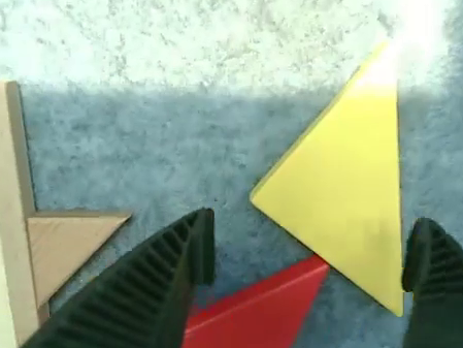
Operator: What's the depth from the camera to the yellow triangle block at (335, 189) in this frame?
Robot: The camera is 0.152m from the yellow triangle block at (335, 189).
